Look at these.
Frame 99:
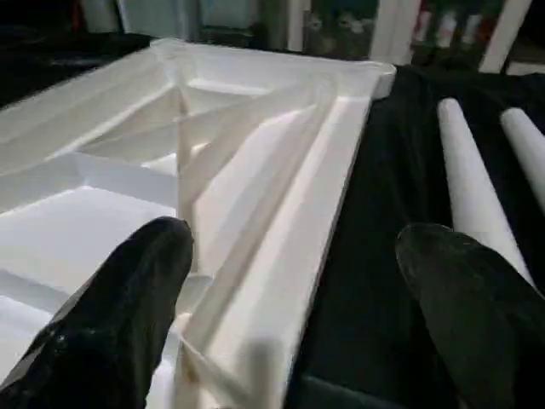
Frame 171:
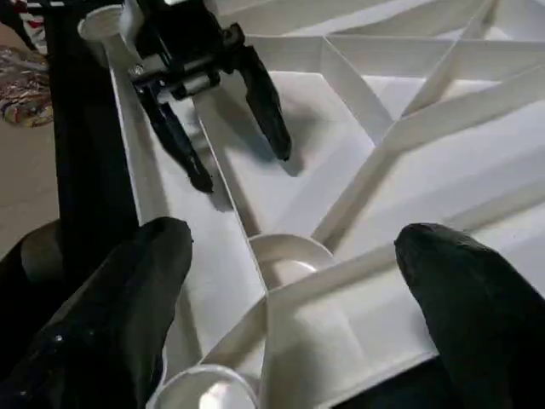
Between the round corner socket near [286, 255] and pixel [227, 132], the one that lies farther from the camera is pixel [227, 132].
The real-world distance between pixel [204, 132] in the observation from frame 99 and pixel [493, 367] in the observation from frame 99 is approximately 34.1 cm.
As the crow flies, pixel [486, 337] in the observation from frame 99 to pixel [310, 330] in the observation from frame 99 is 15.1 cm.
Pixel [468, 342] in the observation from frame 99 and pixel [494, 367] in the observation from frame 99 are 0.8 cm apart.
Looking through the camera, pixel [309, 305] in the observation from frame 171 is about 19.7 cm away.
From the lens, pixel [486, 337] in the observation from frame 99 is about 6.6 cm away.
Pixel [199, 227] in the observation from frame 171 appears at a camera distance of 23.2 cm.
